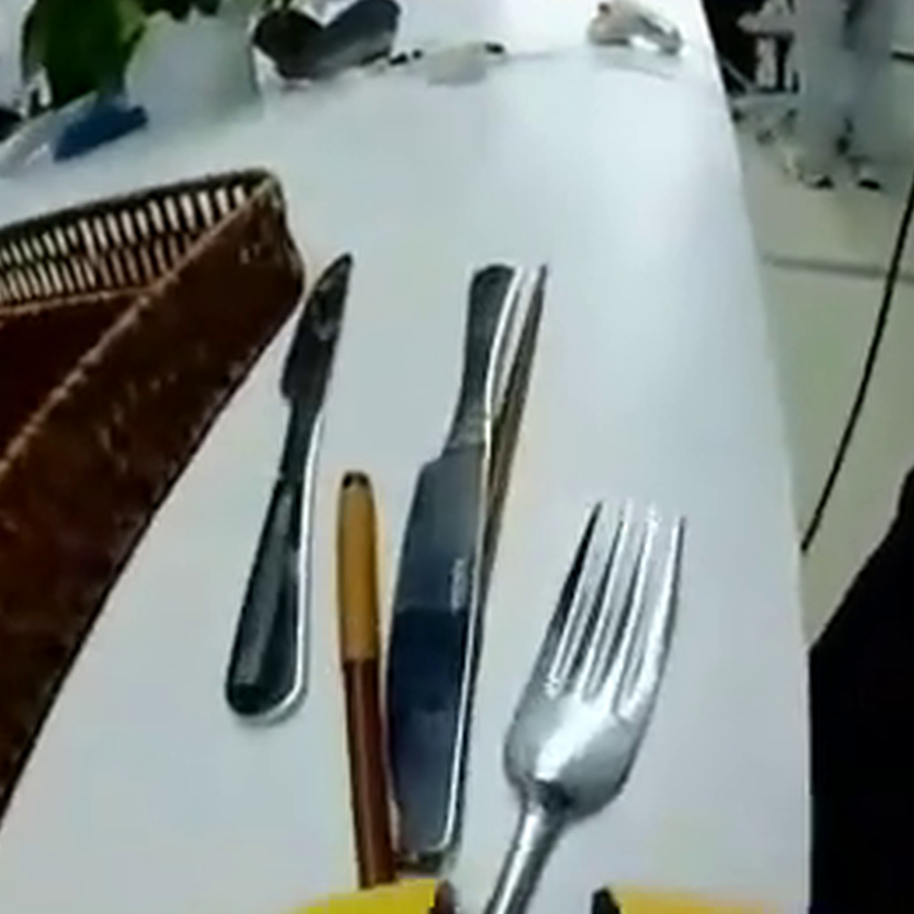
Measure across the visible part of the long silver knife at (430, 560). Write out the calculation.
True span ≈ 2.1 cm
Opposite edges: (400, 556), (486, 570)
Apparent span = sqrt((486 - 400)^2 + (570 - 556)^2) = 87 px
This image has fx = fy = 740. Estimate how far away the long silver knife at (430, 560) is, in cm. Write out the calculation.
Distance = focal length * true span / apparent span = 740 * 2.1 / 87 = 17.9 cm
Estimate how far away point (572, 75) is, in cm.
54.9
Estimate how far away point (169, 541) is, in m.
0.195
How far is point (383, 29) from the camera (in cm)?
61.2
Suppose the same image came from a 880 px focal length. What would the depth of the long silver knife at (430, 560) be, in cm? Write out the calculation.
Distance = focal length * true span / apparent span = 880 * 2.1 / 87 = 21.2 cm
